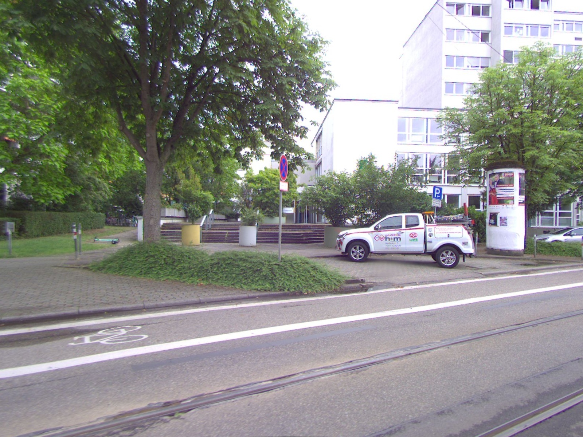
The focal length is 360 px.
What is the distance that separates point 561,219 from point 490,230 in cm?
2534

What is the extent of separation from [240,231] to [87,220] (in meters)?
12.7

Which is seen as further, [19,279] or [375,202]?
[375,202]

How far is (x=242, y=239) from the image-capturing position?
58.3 ft

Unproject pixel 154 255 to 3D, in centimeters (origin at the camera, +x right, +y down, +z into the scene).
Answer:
(-350, 90, 915)

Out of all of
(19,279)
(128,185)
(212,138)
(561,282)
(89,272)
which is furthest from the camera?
(128,185)

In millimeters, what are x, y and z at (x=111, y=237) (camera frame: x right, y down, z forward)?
(-9141, 930, 18196)

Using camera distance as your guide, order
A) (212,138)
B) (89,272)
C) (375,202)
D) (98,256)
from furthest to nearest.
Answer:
(375,202), (212,138), (98,256), (89,272)

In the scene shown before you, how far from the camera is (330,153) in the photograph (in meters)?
32.3

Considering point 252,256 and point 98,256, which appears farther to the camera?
point 98,256

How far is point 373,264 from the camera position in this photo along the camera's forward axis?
39.7ft

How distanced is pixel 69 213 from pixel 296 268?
1884cm

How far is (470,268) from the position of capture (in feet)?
38.6

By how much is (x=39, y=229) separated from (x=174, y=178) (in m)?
15.2

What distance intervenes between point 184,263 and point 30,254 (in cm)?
655

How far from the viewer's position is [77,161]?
23.4 m

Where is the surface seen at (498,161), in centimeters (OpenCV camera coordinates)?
(958, -251, 1662)

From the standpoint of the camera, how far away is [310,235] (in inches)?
842

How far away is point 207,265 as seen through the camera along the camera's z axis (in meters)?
8.64

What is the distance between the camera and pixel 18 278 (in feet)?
25.6

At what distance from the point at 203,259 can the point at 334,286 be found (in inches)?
127

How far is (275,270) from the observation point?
8.19 metres

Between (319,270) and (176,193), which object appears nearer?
(319,270)
